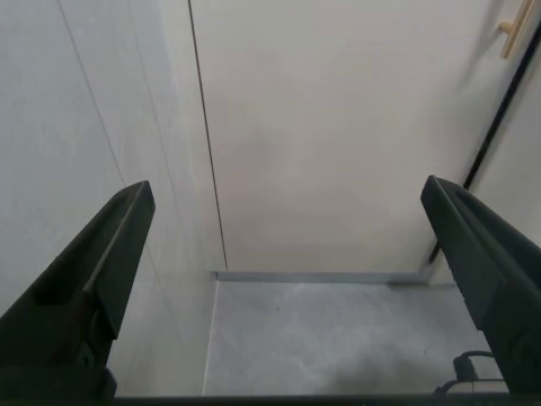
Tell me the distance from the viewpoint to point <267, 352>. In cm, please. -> ~74.3 cm
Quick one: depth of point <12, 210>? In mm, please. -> ~191 mm
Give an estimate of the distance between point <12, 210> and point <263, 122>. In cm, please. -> ~36.4 cm
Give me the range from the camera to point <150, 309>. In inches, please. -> ~15.1 in
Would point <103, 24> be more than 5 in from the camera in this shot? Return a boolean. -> true
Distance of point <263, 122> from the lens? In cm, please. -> ~51.2 cm
